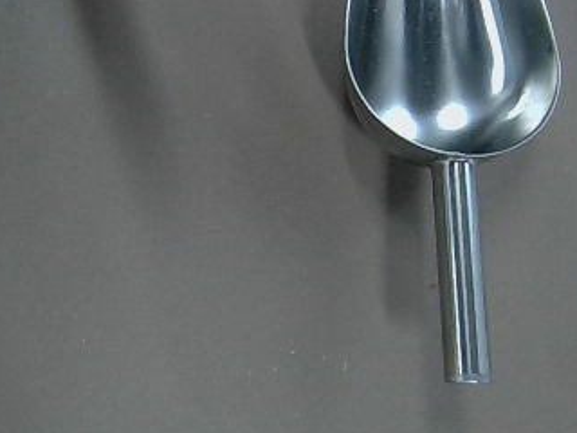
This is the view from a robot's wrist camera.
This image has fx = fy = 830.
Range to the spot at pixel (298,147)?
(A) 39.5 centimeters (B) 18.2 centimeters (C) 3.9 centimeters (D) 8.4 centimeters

A

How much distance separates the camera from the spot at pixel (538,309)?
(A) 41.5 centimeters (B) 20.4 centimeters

A

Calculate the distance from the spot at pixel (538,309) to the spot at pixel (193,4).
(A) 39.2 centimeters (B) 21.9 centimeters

B

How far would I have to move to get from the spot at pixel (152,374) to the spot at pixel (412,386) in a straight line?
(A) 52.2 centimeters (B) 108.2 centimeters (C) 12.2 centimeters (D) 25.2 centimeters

C

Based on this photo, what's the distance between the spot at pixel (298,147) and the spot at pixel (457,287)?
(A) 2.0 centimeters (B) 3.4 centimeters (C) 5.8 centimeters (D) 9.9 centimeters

D

